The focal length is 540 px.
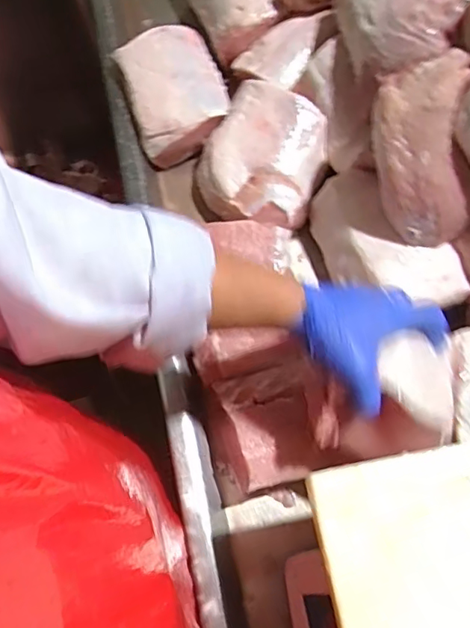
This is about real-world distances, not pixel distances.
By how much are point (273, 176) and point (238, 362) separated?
8.92 inches

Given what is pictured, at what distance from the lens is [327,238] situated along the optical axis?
62.8cm

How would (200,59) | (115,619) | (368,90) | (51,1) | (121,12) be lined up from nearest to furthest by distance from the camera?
(115,619) → (368,90) → (200,59) → (121,12) → (51,1)

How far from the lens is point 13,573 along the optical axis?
0.197 metres

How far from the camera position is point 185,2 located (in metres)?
0.827

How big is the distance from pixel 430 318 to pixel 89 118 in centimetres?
124.4

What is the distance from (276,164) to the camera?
64.5 cm

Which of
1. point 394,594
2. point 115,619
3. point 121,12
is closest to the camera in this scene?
point 115,619

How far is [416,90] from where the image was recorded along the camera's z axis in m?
0.540

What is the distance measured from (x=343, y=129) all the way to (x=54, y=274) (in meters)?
0.443

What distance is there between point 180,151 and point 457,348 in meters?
0.405

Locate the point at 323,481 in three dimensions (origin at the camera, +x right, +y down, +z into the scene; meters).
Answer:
(0.063, 0.121, 0.384)

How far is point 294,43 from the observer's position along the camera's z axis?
709 mm

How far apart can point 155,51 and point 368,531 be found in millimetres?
617

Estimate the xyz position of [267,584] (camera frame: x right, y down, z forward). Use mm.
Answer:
(33, 273, 534)

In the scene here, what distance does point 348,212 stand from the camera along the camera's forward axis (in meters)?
0.610

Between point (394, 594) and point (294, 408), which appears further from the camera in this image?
point (294, 408)

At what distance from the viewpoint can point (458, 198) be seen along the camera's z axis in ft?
1.805

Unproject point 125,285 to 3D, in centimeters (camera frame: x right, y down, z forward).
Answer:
(-7.3, -1.9, 36.0)

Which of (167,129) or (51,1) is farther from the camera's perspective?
(51,1)

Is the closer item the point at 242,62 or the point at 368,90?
the point at 368,90

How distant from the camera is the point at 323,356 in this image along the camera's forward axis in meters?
0.416

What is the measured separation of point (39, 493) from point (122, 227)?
0.679 feet
